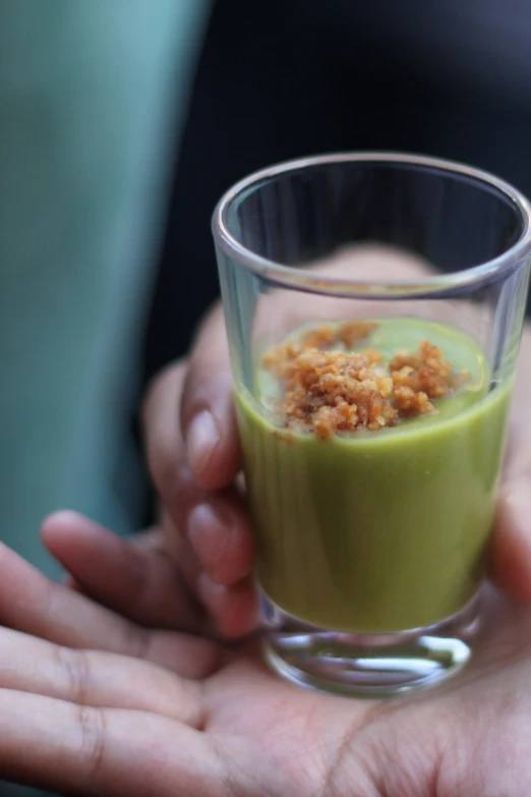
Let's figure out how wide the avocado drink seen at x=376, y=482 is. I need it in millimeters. 45 mm or so.
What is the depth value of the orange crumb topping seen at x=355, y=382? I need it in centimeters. Around 23.0 cm.
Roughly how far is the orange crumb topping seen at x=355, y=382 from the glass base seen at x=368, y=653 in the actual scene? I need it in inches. Approximately 2.1 in.
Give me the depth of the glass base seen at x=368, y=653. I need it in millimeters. 250 mm.
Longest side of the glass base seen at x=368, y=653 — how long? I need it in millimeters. Somewhere around 38 mm.
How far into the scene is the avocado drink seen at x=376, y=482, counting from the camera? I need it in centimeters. Roughly 22.8 cm from the viewpoint.
